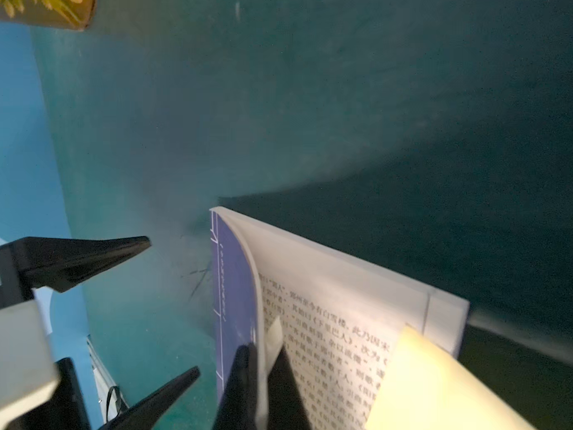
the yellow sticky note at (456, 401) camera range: 10 cm
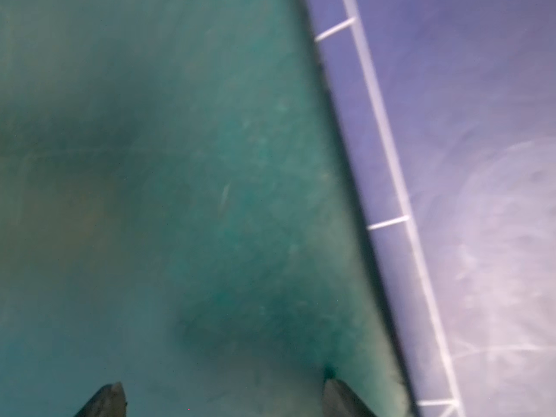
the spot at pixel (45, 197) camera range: 10 cm
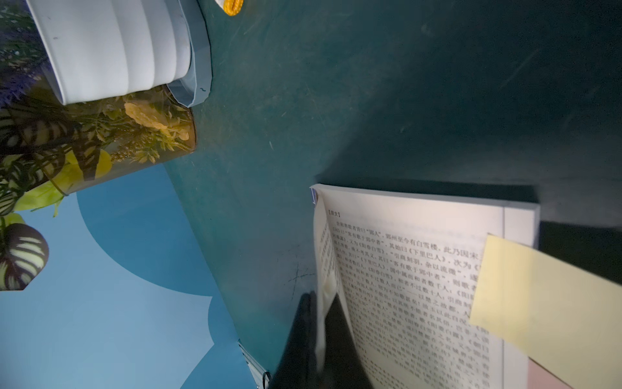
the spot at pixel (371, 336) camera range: 19 cm
